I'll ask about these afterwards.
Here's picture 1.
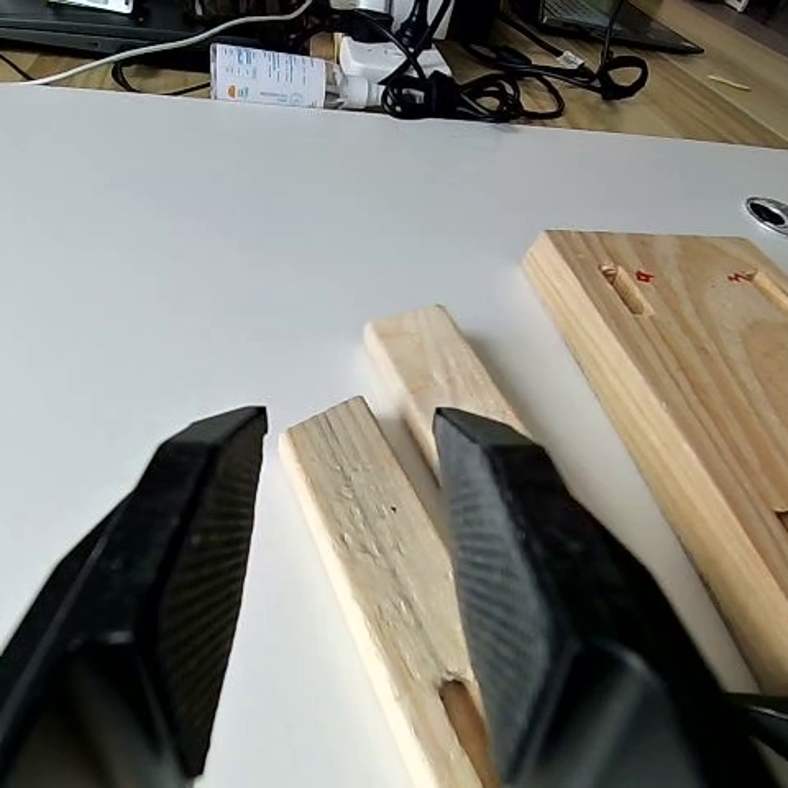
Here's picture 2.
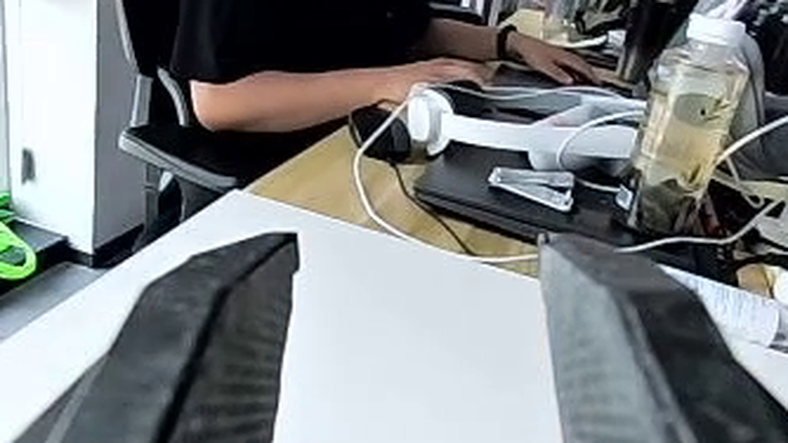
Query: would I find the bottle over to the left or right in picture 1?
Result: left
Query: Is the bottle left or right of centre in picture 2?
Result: right
